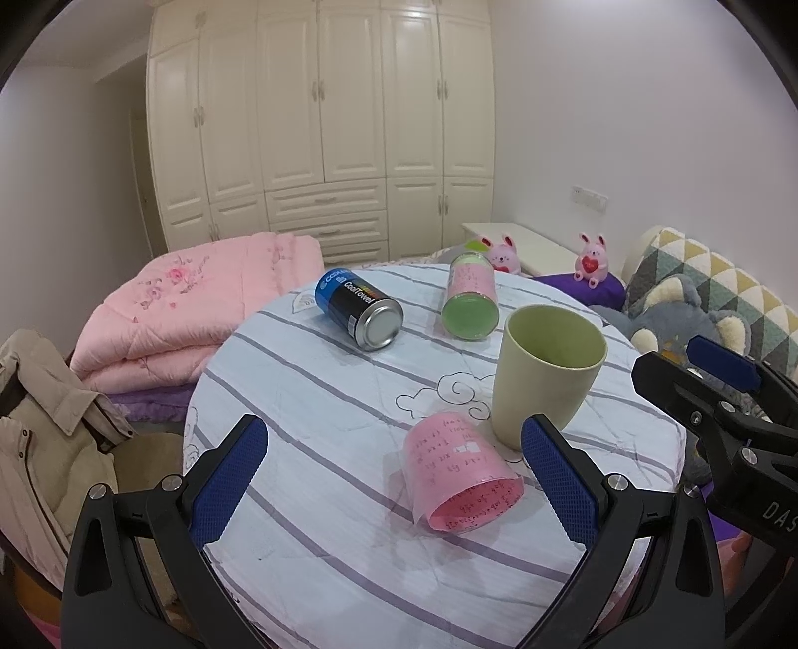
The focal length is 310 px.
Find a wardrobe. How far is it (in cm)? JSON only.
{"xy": [342, 123], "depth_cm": 159.0}
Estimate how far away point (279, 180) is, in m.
1.699
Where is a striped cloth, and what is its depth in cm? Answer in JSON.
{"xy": [322, 555], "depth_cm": 15.6}
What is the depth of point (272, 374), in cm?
31.5
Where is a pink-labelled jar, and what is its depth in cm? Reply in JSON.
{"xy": [469, 316], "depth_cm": 34.3}
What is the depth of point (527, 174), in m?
1.568
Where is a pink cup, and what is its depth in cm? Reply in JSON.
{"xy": [461, 485], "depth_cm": 14.7}
